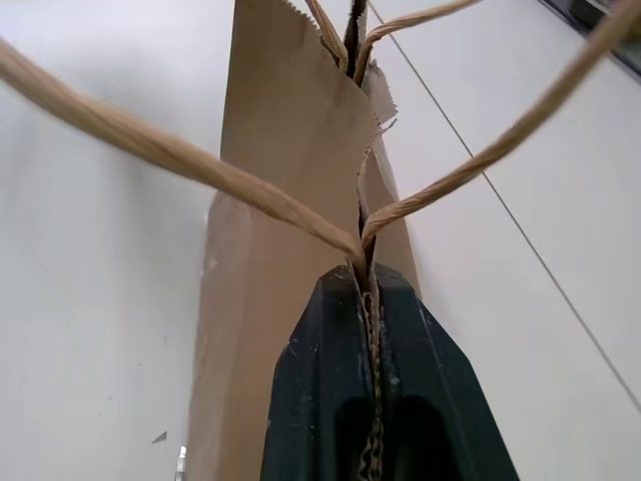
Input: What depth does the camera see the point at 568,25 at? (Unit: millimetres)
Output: 419mm
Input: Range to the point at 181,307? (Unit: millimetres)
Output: 203mm
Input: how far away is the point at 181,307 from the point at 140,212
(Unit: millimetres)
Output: 69mm
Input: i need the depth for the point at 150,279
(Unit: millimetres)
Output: 210mm
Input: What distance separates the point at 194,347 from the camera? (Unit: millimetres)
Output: 190mm
